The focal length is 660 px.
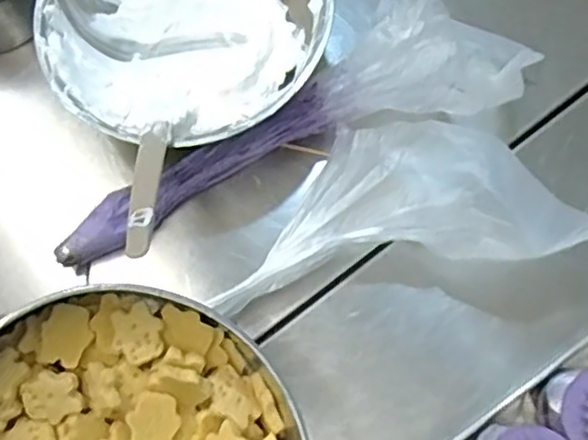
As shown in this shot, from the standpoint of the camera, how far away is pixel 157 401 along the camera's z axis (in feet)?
1.217

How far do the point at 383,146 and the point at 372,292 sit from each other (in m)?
0.113

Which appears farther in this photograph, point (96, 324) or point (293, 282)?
point (293, 282)

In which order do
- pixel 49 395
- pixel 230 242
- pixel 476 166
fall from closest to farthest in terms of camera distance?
pixel 49 395
pixel 476 166
pixel 230 242

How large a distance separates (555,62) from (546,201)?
6.04 inches

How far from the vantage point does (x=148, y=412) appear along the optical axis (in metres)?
0.369

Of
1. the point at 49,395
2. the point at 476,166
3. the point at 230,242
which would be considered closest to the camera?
the point at 49,395

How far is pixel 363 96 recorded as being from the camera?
0.519 metres

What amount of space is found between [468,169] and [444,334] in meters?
0.126

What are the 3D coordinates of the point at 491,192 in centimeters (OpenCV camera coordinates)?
(12.8, -2.0, 47.6)

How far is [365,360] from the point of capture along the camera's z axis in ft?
1.700

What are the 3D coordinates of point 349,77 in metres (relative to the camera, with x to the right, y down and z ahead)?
(0.041, -0.109, 0.518)

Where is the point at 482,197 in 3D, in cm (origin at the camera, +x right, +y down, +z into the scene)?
(12.3, -1.7, 47.8)

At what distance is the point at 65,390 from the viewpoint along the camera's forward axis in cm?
35.8

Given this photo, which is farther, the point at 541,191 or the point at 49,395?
the point at 541,191

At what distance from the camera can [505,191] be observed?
1.570 feet

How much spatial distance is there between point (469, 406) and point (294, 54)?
0.939 feet

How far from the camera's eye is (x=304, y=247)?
500 mm

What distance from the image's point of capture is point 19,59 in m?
0.578

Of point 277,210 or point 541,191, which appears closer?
point 541,191

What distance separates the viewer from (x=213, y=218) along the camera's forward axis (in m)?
0.544

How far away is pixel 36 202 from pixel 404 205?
0.302 metres

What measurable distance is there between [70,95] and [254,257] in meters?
0.191
